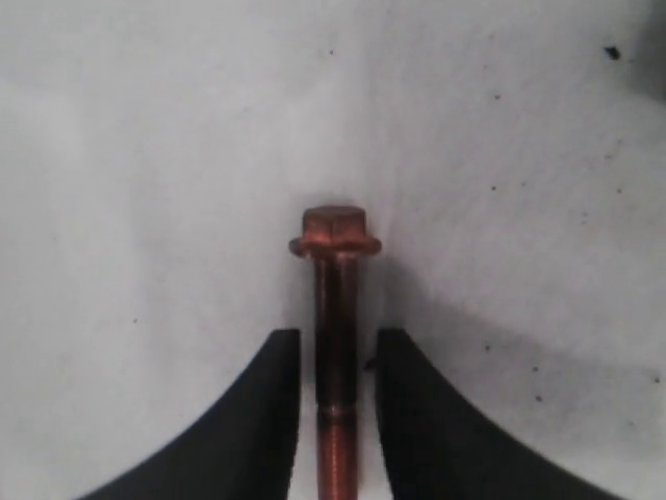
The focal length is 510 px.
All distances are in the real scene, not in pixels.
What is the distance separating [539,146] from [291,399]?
0.244 ft

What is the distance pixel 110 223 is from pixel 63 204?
0.045 feet

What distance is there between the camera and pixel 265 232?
12.5 cm

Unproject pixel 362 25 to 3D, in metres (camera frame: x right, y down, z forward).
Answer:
(0.006, -0.045, 0.116)

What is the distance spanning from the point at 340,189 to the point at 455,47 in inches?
1.57

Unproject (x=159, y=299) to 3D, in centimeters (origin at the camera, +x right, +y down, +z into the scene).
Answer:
(-4.5, 1.8, 13.3)

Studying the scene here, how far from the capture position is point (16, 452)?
146mm

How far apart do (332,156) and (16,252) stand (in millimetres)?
90

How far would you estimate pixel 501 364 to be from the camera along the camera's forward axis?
4.66 inches

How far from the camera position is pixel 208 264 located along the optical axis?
129mm

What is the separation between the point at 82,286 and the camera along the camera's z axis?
5.37 inches

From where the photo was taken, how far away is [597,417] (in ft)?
0.380

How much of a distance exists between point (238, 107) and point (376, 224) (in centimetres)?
4.3

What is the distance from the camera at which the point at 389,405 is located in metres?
0.102

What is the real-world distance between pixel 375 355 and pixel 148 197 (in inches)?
2.69

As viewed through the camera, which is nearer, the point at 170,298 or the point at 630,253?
the point at 630,253

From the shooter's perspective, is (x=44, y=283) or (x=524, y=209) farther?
(x=44, y=283)

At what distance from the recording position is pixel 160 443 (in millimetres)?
137

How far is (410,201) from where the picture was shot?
11.8cm

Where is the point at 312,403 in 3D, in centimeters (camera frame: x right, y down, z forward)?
(-0.5, 4.2, 12.5)
